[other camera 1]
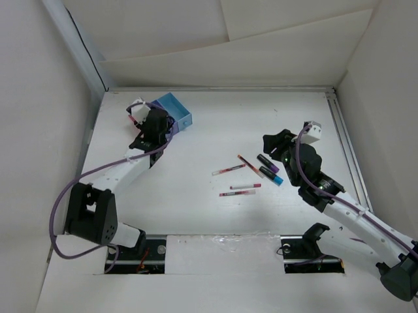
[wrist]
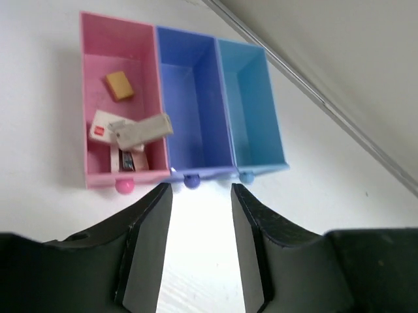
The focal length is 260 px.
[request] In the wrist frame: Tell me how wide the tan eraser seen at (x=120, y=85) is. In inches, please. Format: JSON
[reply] {"result_in": 0.9}
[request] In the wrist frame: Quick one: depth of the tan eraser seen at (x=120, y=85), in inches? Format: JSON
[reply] {"result_in": 11.8}
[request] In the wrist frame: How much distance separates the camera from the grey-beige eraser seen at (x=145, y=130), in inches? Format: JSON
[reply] {"result_in": 9.6}
